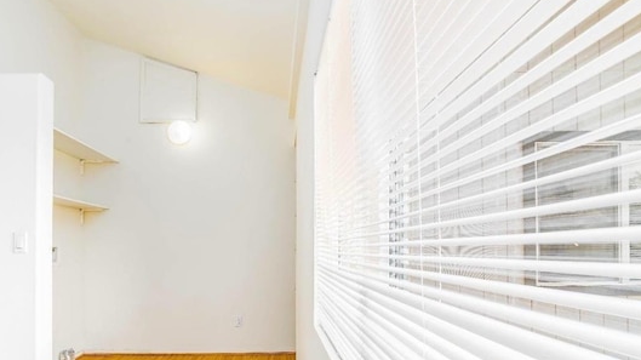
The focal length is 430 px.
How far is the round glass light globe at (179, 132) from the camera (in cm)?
466.0
